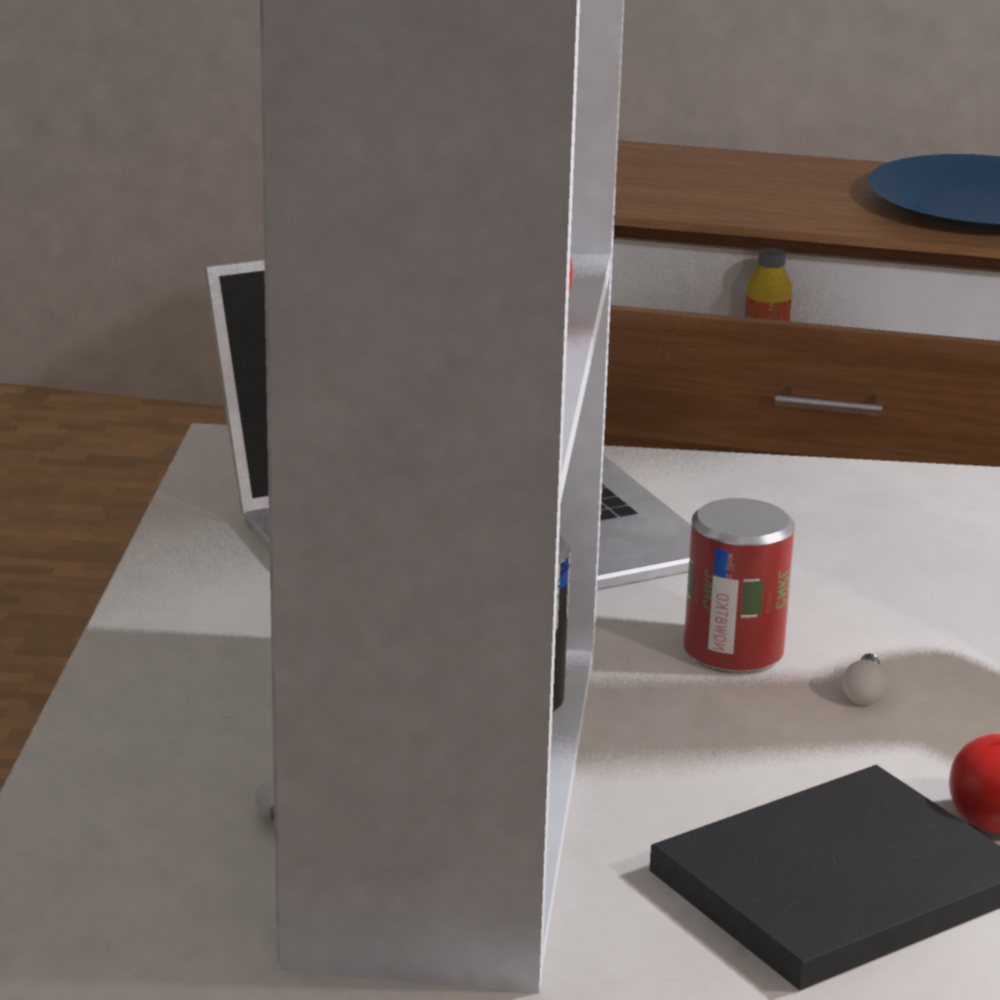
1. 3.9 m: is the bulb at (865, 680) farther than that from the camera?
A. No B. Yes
A
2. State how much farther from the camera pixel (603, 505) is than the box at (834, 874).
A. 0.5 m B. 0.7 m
A
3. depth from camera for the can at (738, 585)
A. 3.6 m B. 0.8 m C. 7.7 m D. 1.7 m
D
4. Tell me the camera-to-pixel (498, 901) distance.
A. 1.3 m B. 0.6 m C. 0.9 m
A
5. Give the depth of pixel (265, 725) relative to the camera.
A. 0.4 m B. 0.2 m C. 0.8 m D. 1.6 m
D
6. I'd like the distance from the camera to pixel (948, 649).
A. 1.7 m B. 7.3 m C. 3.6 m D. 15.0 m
A
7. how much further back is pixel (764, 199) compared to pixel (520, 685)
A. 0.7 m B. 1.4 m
B
